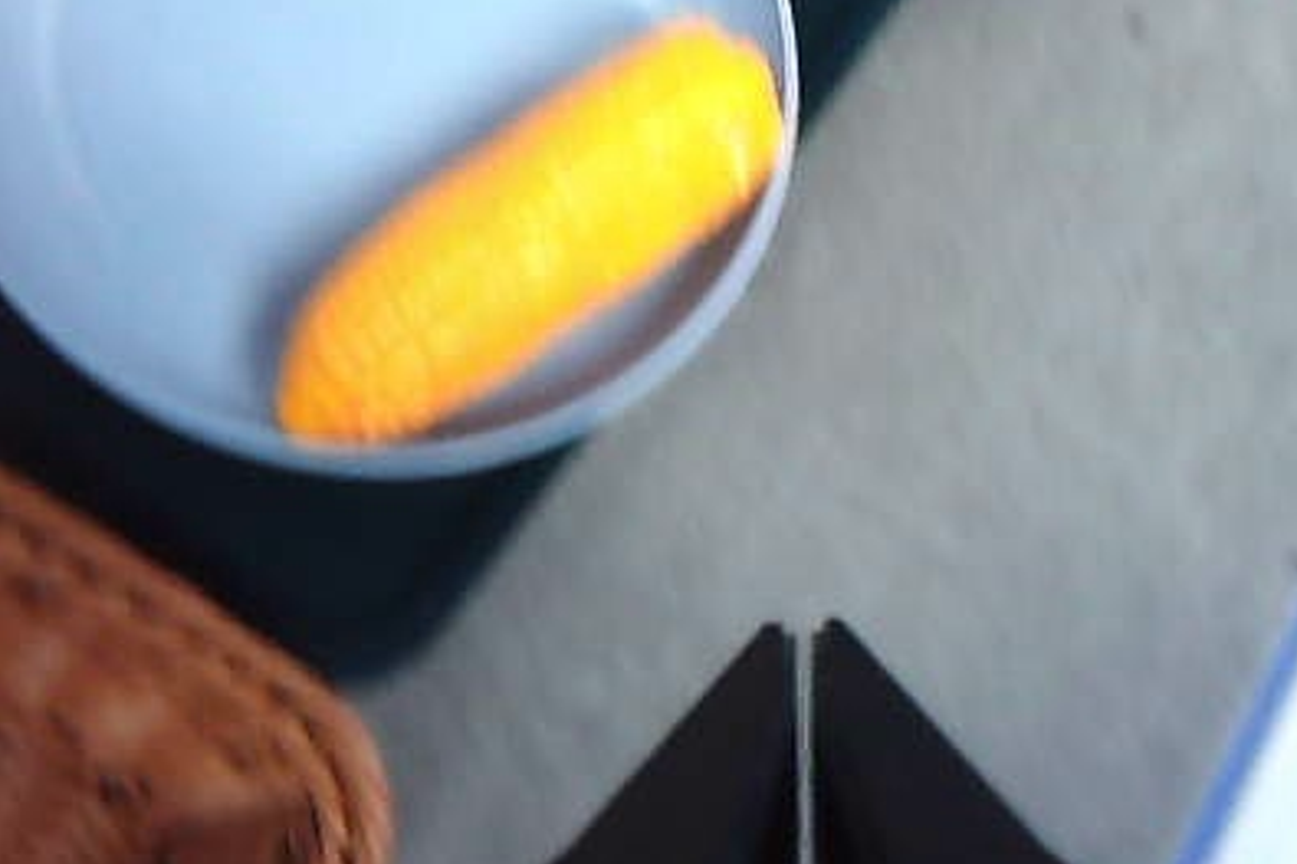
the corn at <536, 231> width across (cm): 4.9
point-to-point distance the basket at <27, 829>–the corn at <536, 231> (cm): 16.6
